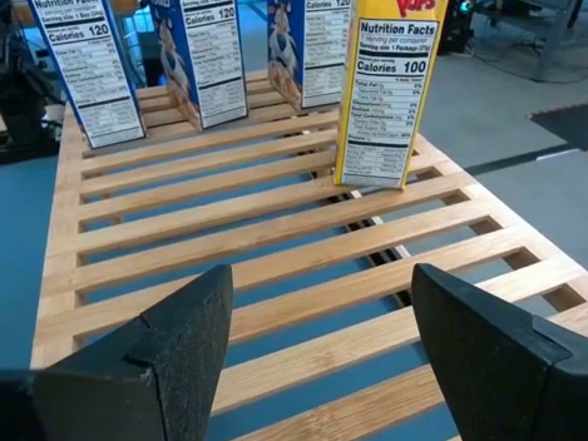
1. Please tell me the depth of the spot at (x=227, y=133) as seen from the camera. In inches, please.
about 11.7 in
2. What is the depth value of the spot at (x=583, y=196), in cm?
about 175.5 cm
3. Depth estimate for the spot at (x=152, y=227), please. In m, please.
about 0.223 m
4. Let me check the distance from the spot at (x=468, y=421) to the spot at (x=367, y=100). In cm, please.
about 15.9 cm
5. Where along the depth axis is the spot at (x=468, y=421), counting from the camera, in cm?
about 8.2 cm
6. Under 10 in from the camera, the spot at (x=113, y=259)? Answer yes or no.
yes
